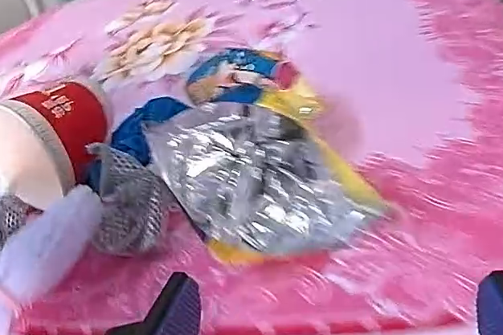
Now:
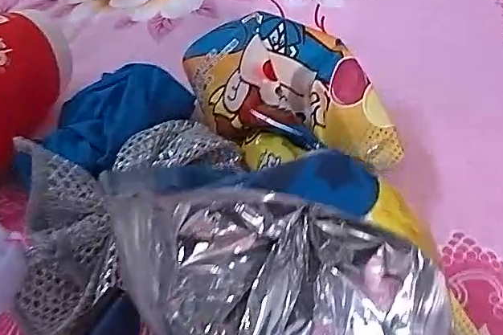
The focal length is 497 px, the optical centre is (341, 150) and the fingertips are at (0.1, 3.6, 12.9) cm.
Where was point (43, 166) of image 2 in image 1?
[108, 154]
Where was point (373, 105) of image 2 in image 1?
[303, 86]
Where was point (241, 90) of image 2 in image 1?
[219, 92]
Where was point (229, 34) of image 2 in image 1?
[209, 65]
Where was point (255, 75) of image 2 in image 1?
[226, 82]
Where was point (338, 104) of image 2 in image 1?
[280, 90]
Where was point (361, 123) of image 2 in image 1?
[296, 98]
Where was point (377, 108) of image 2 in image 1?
[306, 88]
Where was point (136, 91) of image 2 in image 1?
[158, 113]
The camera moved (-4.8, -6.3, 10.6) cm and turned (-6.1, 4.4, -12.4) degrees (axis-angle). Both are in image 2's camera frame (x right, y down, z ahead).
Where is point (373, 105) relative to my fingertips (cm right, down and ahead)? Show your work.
Match in image 1: (303, 86)
Lens distortion: small
Without the rotation = (303, 86) rotated by (6.1, -4.4, 12.4) degrees = (284, 20)
Shift in x = 284 - 373 = -89 px
Pixels from centre = 284 - 341 = -57 px
Depth = (focal length * move right - pixels from centre * move ahead) / shift = (497 * (-4.8) - (-57) * 10.6) / (-89) = (-2385.6 - (-604.2)) / (-89) = -1781.4 / (-89) = 20.0 cm
Right of the camera = (x - centre x) * depth / focal length = (373 - 341) * 20.0 / 497 = 1.3 cm
Down from the camera = (y - centre y) * depth / focal length = (105 - 150) * 20.0 / 497 = -1.8 cm
Offset = (right, down, depth) - fingertips = (1.3, -1.8, 20.0) - (0.1, 3.6, 12.9) = (1.2, -5.4, 7.1) cm
Between the fingers? no
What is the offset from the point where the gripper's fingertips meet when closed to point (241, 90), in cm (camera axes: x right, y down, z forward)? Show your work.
Match in image 1: (219, 92)
Lens distortion: small
Without the rotation = (219, 92) rotated by (6.1, -4.4, 12.4) degrees = (197, 6)
Shift in y = 6 - 90 = -84 px
Pixels from centre = 6 - 150 = -144 px
Depth = (focal length * move down - pixels from centre * move ahead) / shift = (497 * (-6.3) - (-144) * 10.6) / (-84) = (-3131.1 - (-1526.4)) / (-84) = -1604.7 / (-84) = 19.1 cm
Right of the camera = (x - centre x) * depth / focal length = (241 - 341) * 19.1 / 497 = -3.8 cm
Down from the camera = (y - centre y) * depth / focal length = (90 - 150) * 19.1 / 497 = -2.3 cm
Offset = (right, down, depth) - fingertips = (-3.8, -2.3, 19.1) - (0.1, 3.6, 12.9) = (-3.9, -5.9, 6.2) cm
Between the fingers? no
